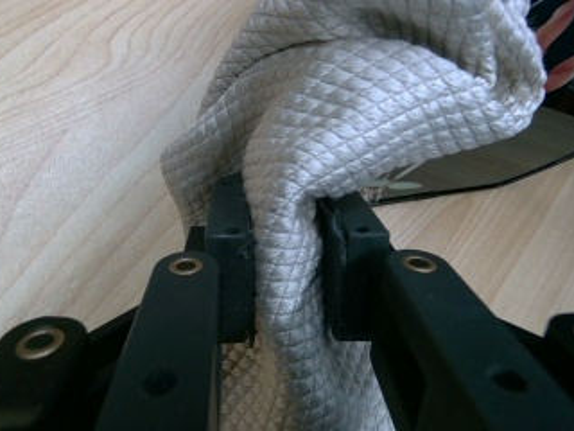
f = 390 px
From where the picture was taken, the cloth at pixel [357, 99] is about 9cm away.
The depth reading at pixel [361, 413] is 9cm.
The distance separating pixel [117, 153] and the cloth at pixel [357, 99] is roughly 10cm.
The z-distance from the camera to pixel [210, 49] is 17cm.
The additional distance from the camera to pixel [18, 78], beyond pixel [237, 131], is 4cm.
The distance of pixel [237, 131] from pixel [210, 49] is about 9cm.
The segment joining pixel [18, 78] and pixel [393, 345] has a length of 16cm.
